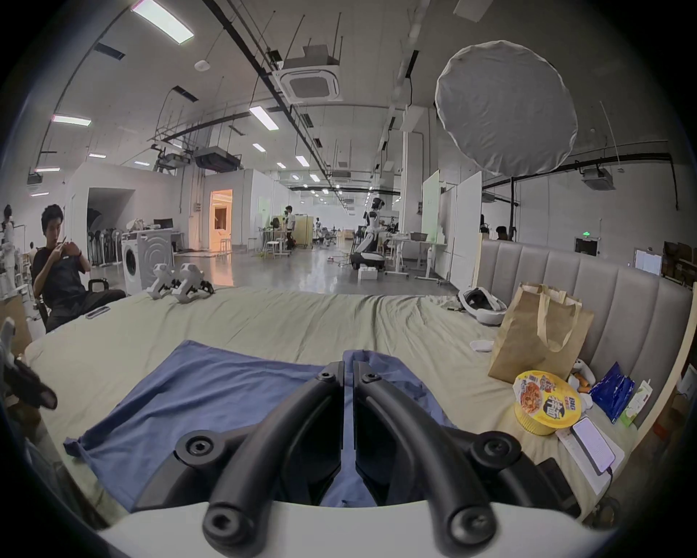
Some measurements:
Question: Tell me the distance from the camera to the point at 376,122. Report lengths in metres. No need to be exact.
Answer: 5.5 metres.

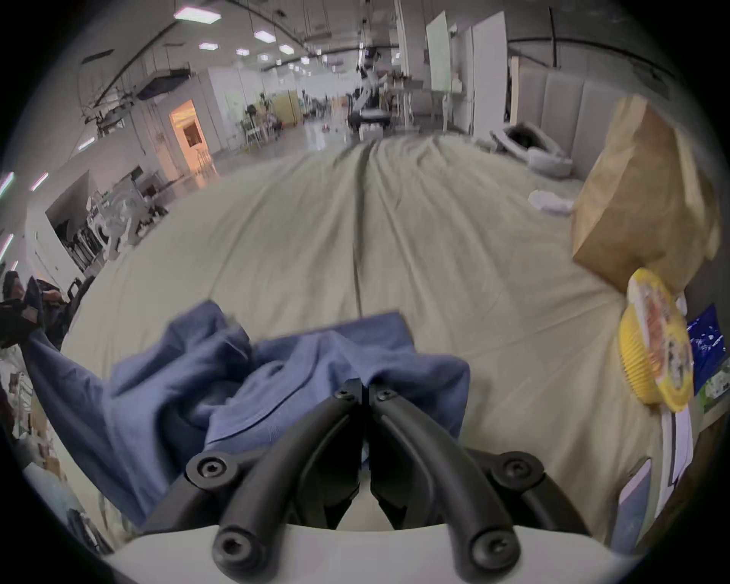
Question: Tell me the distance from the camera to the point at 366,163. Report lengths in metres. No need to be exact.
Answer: 0.4 metres.

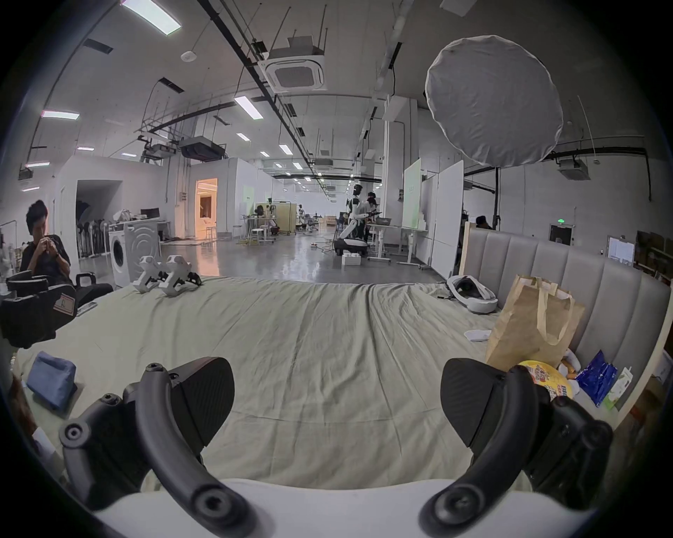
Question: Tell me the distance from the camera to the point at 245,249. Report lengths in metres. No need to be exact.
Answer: 4.7 metres.

